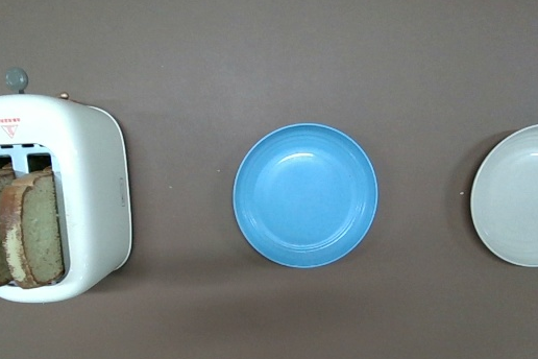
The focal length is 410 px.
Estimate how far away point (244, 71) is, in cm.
54.9
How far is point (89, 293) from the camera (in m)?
0.604
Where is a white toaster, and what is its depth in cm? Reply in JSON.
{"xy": [90, 182], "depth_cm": 43.3}
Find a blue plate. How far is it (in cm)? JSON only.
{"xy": [306, 194], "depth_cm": 57.1}
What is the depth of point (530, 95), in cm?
55.0
